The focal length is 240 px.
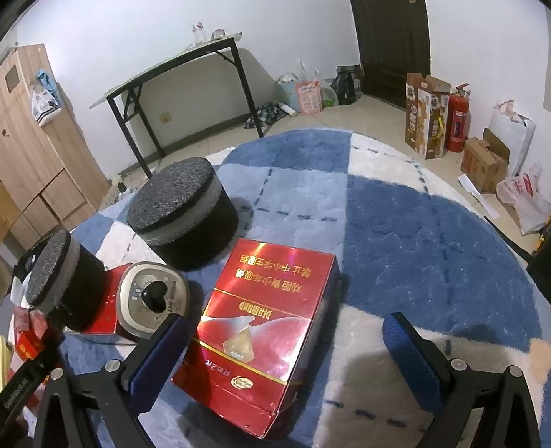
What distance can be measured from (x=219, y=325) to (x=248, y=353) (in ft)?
0.07

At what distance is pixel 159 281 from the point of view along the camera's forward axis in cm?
13.8

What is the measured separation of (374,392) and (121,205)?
0.35 meters

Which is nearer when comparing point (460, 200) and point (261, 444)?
point (261, 444)

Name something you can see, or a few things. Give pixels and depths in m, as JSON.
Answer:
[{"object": "shiny red carton", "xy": [267, 330], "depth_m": 0.105}, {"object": "round tin", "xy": [152, 299], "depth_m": 0.129}]

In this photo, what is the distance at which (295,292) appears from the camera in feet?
0.37

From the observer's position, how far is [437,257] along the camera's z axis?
13.0 centimetres

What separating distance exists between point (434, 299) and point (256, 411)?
0.11m

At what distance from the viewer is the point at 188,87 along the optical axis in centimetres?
163.5

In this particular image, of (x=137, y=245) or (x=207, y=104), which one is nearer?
(x=137, y=245)

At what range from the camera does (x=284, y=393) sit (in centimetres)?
8.5

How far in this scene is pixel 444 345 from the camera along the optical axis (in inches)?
3.65

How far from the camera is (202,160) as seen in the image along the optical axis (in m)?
0.17

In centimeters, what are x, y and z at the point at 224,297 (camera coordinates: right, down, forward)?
(-2.7, 3.9, 12.2)

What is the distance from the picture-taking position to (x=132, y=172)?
73.43 inches

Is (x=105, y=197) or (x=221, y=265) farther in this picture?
(x=105, y=197)

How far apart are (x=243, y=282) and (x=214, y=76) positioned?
2.01 meters

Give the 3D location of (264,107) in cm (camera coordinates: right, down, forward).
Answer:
(-9.4, -97.0, 183.1)
